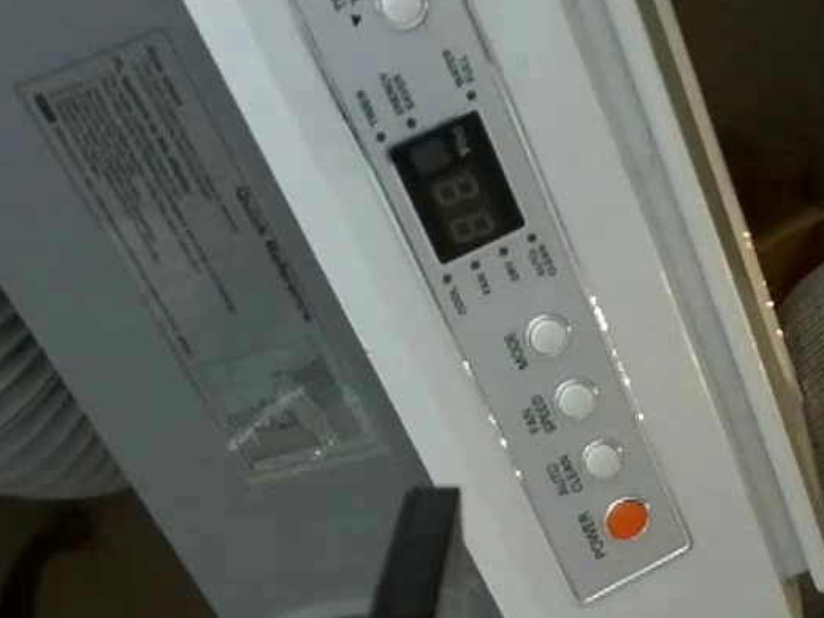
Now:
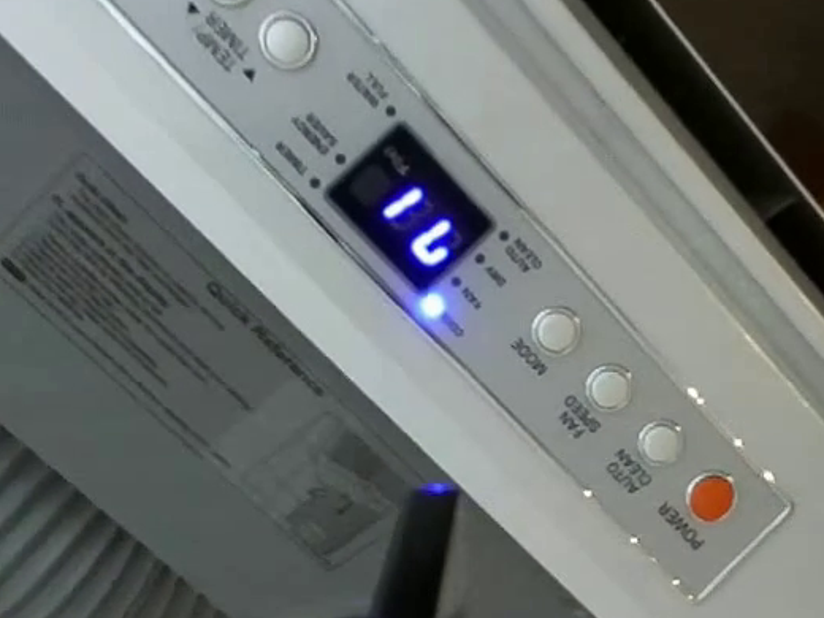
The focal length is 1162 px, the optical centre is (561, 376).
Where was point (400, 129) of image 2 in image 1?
[473, 114]
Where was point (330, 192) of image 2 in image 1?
[391, 150]
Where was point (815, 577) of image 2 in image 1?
[687, 611]
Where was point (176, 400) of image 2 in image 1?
[163, 280]
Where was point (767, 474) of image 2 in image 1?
[679, 511]
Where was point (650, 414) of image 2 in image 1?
[601, 431]
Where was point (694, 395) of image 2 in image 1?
[642, 423]
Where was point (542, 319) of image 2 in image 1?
[539, 322]
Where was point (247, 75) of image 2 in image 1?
[353, 19]
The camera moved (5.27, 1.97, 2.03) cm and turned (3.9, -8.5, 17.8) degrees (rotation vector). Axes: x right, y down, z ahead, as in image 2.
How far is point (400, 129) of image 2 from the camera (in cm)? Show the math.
Same point in image 1: (473, 114)
Lens distortion: small
With the camera's turn undone = (473, 114) rotated by (-3.9, 8.5, -17.8) degrees = (580, 208)
Disparity in x = 580 - 400 = 180 px
Pixels from centre = 580 - 561 = 19 px
Depth = (focal length × move right - pixels from centre × move ahead) / disparity = (1162 × 5.27 - 19 × 2.03) / 180 = (6123.74 - 38.57) / 180 = 6085.17 / 180 = 33.8 cm
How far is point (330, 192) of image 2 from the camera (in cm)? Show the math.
Same point in image 1: (391, 150)
Lens distortion: small
With the camera's turn undone = (391, 150) rotated by (-3.9, 8.5, -17.8) degrees = (515, 267)
Disparity in x = 515 - 330 = 185 px
Pixels from centre = 515 - 561 = -46 px
Depth = (focal length × move right - pixels from centre × move ahead) / disparity = (1162 × 5.27 - (-46) × 2.03) / 185 = (6123.74 - (-93.38)) / 185 = 6217.12 / 185 = 33.6 cm
